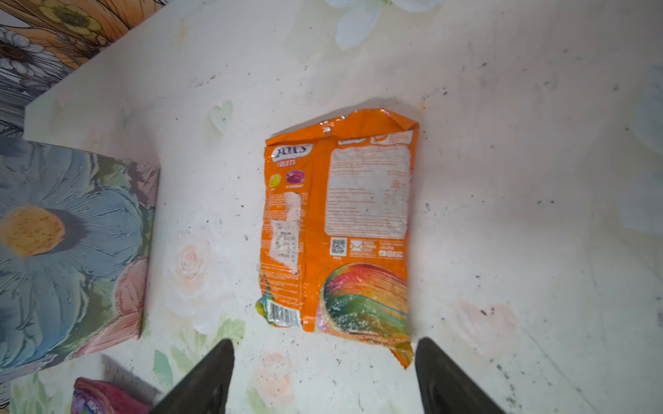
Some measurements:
**Question:** how about the surface at (262, 116), is it farther than 20 centimeters from the camera
Answer yes or no.
**Answer:** Yes.

**Question:** How far is the surface at (185, 33) from where the picture was taken?
**Answer:** Estimated at 29.5 centimeters.

**Question:** Let me know the depth of the surface at (520, 358).
**Answer:** Roughly 14.2 centimeters.

**Question:** Checking: how far is the surface at (250, 125) from my camera right now?
**Answer:** I'd say 24.2 centimeters.

**Question:** Estimate how far from the lens the surface at (439, 381) is.
**Answer:** About 7.3 centimeters.

**Question:** what's the real distance the surface at (262, 116) to the surface at (185, 33)
**Answer:** Estimated: 17.7 centimeters.

**Question:** Please tell me the depth of the surface at (400, 118) as seen from the camera.
**Answer:** Close to 17.0 centimeters.

**Question:** From where this photo was taken, how far away is the surface at (203, 201)?
**Answer:** About 26.3 centimeters from the camera.

